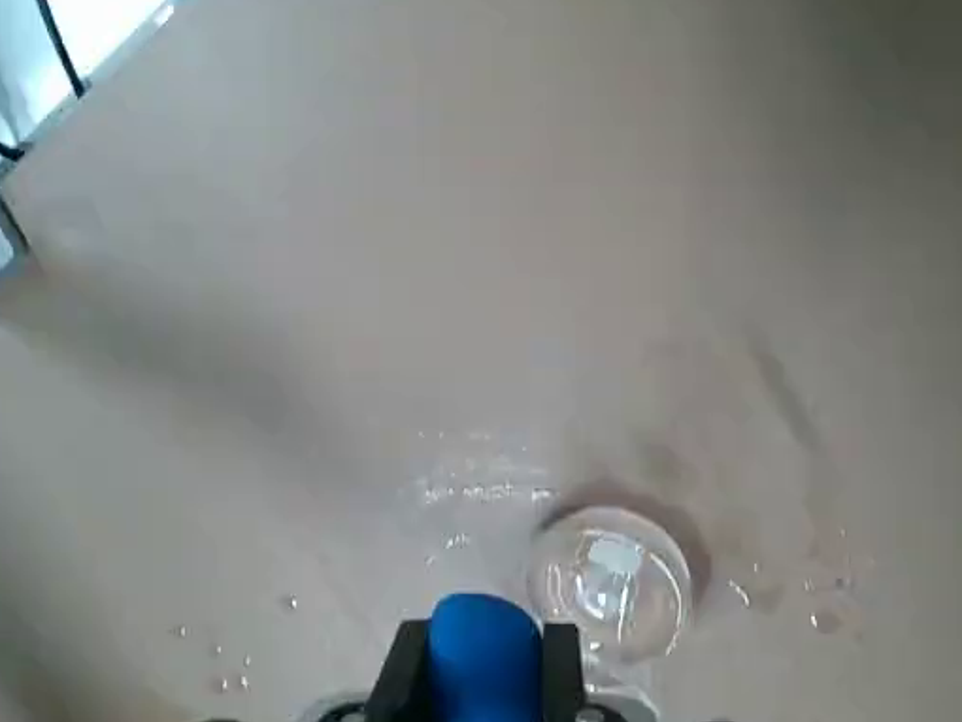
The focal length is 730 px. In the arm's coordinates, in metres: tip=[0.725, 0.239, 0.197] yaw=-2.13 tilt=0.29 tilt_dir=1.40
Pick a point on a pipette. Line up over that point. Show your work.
Pipette: at (480, 687)
Where the gripper would land: (492, 656)
Error right in the image ≈ 0.006 m
Error up in the image ≈ 0.009 m (as if seen from straight overhead; perspective puts the point's pixel below the landing spot)
Image right, in the arm's axes = (cos(yaw), sin(yaw)) = (cos(-2.13), sin(-2.13)) = (-0.531, -0.848)
Image up, in the arm's axes = (-sin(yaw), cos(yaw)) = (0.848, -0.531)
Move = error right × image right + error up × image up = 0.006 × (-0.531, -0.848) + 0.009 × (0.848, -0.531) = (0.004, -0.010) m
New position = tip + move = (0.725, 0.239) + (0.004, -0.010) = (0.729, 0.229) m
Length of the move = √(0.004² + (-0.010)²) = 0.011 m
Lined up before moving (within 0.02 m)? 0.011 < 0.02, so yes
